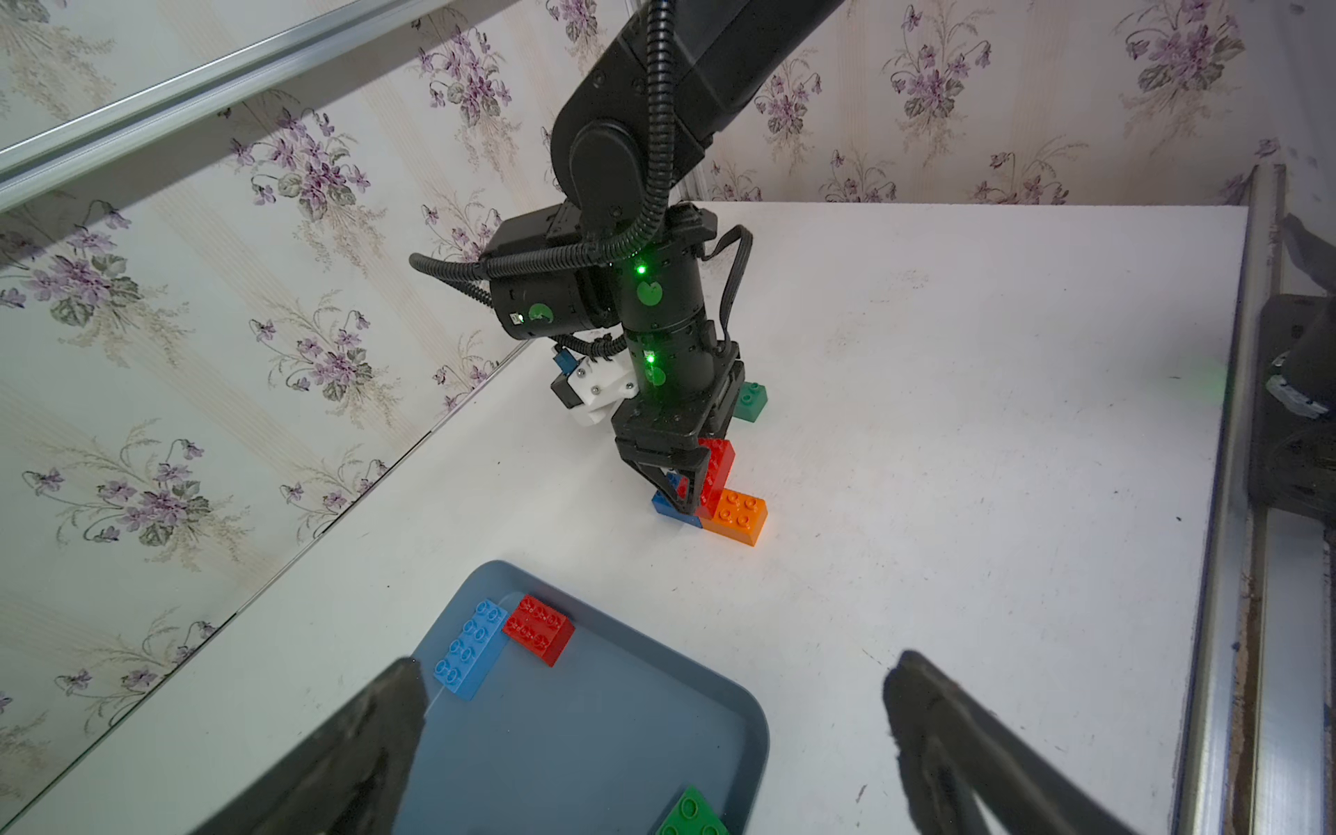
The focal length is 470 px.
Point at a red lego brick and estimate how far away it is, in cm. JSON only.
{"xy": [540, 627], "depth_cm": 37.2}
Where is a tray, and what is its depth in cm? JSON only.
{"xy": [577, 746], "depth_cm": 32.4}
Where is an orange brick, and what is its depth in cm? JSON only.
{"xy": [740, 514], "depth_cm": 38.2}
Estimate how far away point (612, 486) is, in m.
0.472
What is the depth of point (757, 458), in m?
0.438
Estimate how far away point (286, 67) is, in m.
0.449
